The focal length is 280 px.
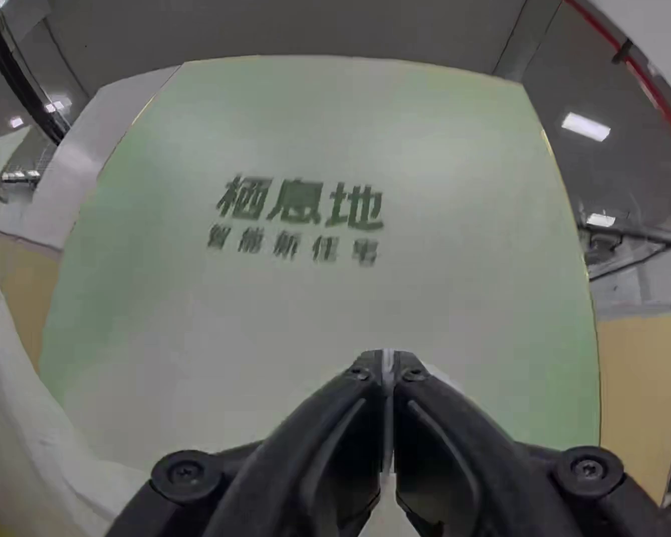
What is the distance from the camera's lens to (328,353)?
40.4 cm

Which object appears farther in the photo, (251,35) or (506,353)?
(251,35)

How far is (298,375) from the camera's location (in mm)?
395

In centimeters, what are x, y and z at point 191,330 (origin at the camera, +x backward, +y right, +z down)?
(-42.3, -23.3, 10.2)

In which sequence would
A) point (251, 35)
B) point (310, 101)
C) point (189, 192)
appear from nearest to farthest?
point (189, 192), point (310, 101), point (251, 35)

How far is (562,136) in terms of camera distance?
3.284m

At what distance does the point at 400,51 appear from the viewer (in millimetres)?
3302

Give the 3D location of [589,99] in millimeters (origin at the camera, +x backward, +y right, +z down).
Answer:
(-2371, 3492, -2324)

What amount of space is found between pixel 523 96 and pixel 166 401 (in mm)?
1112

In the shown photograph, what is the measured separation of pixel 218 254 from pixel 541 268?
1.873ft

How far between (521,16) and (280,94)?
4.047 meters

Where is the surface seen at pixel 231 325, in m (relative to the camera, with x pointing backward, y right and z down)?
(-0.424, -0.162, 0.089)

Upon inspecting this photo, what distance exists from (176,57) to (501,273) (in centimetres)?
583.7

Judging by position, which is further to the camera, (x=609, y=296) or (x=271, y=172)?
(x=609, y=296)

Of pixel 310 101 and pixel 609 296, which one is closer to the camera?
pixel 310 101

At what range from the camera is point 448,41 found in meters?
2.940

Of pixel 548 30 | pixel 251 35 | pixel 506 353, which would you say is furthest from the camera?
pixel 251 35

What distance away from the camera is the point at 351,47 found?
3.393m

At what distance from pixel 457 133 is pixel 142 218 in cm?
70.1

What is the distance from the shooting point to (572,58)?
1937 millimetres

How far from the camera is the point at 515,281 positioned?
0.419 metres

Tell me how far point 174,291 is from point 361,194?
37.0 cm

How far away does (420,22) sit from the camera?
275.1cm
